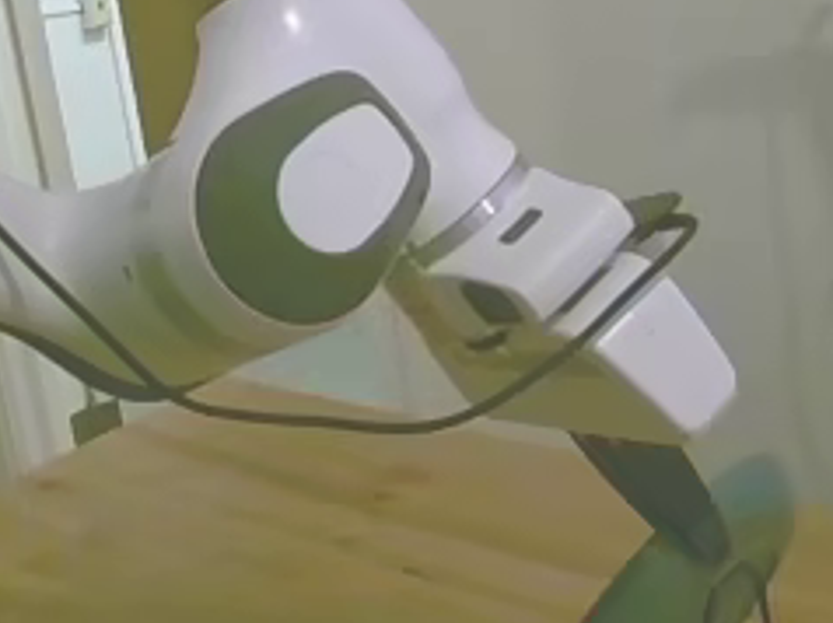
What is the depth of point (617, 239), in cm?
56.1
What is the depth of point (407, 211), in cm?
54.0
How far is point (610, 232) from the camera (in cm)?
56.0
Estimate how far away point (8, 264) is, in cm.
56.6
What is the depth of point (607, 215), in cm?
56.2
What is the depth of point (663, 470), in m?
0.636
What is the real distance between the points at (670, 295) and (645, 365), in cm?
3.1
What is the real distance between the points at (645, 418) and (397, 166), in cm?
14.9
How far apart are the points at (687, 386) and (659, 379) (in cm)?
1.3
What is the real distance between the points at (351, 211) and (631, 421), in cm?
15.9
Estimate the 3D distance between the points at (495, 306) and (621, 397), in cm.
6.6
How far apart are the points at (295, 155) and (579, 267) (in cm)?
12.4
